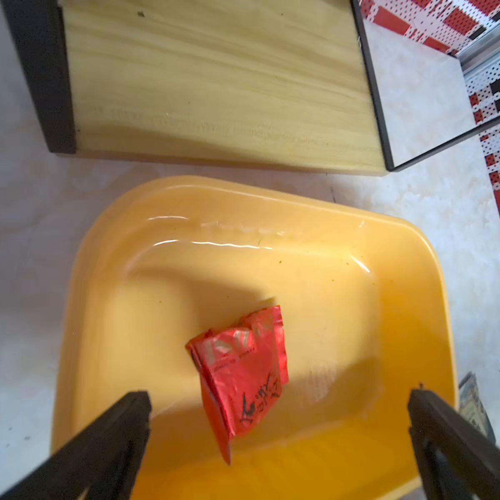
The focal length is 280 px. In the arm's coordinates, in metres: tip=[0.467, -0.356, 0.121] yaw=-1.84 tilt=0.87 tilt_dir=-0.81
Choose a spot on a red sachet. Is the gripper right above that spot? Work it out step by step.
Red sachet: at (238, 356)
Going straight down, the gripper lands at: (224, 382)
Offset right in the picture ≈ 0.010 m
Offset up in the picture ≈ 0.010 m
Picture right, in the arm's axes = (cos(yaw), sin(yaw)) = (cos(-1.84), sin(-1.84)) = (-0.266, -0.964)
Picture up, in the arm's axes = (-sin(yaw), cos(yaw)) = (0.964, -0.266)
Move = offset right × picture right + offset up × picture up = 0.010 × (-0.266, -0.964) + 0.010 × (0.964, -0.266) = (0.007, -0.012) m
Goal = tip + move = (0.467, -0.356) + (0.007, -0.012) = (0.474, -0.368) m
Distance to move = √(0.007² + (-0.012)²) = 0.014 m
Lined up (within 0.02 m)? 0.014 < 0.02, so yes
